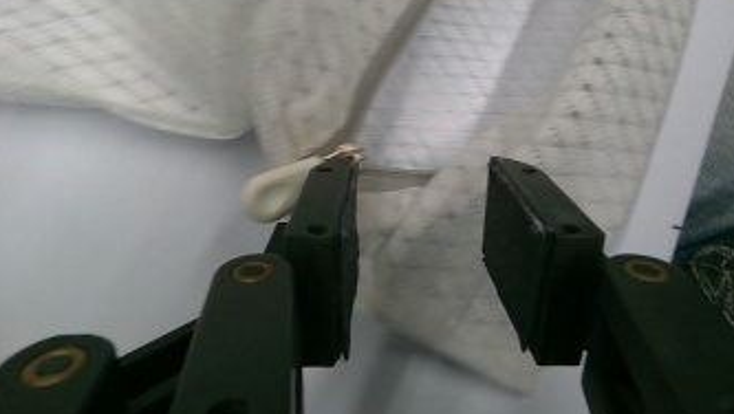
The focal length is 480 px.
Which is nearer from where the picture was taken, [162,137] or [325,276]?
[325,276]

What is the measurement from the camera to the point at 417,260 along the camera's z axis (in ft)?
0.38

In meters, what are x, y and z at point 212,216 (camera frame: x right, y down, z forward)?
(-0.041, 0.003, 0.131)

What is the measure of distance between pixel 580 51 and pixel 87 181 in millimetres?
146

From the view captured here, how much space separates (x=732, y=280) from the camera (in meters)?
0.21

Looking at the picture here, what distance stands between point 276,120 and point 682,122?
4.89 inches

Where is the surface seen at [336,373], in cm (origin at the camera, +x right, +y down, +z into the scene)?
(-0.8, 4.3, 12.4)

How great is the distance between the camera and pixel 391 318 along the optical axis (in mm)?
125

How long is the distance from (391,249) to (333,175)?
0.03m

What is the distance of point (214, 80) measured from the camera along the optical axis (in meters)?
0.13

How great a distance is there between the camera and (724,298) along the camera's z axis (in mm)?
205

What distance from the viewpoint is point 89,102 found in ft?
0.41

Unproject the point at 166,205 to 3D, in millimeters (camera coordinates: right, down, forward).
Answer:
(-54, 0, 131)

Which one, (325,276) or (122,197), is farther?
(122,197)

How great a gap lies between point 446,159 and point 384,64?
0.03 metres

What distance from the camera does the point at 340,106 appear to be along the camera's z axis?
0.386ft

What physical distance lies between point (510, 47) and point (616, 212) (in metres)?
0.06

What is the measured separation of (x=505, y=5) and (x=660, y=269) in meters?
0.10

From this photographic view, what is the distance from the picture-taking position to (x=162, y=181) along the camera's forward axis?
0.434ft

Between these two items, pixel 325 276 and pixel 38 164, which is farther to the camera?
pixel 38 164

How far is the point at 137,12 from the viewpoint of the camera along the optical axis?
0.406 feet
